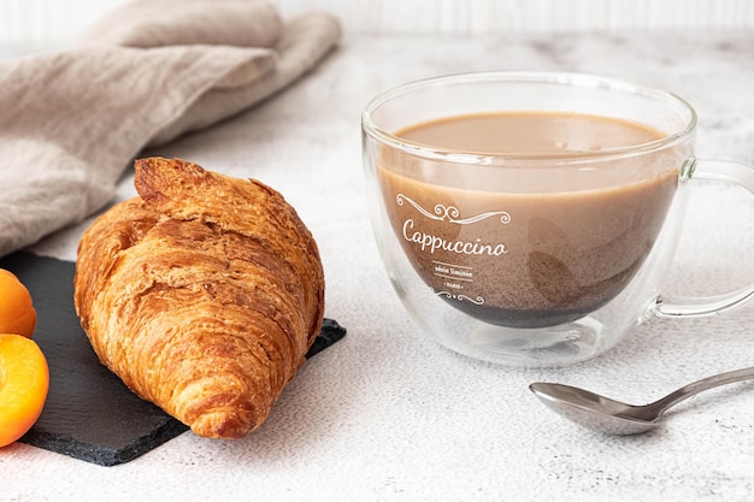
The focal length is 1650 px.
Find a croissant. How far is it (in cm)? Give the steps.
Pixel: (200, 295)
Edges: (149, 158), (253, 427)
Apparent span = √((253 − 149)² + (427 − 158)²) = 288 px
True span ≈ 8.9 cm
Distance from the camera = focal length × true span ÷ apparent span = 1650 × 8.9 ÷ 288 = 51.0 cm
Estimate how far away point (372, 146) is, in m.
0.541
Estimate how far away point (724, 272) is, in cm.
62.3
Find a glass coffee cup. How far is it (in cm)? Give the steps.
Pixel: (532, 210)
Edges: (370, 188), (753, 285)
Apparent span = √((753 − 370)² + (285 − 188)²) = 395 px
True span ≈ 12.7 cm
Distance from the camera = focal length × true span ÷ apparent span = 1650 × 12.7 ÷ 395 = 53.1 cm
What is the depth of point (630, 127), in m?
0.566
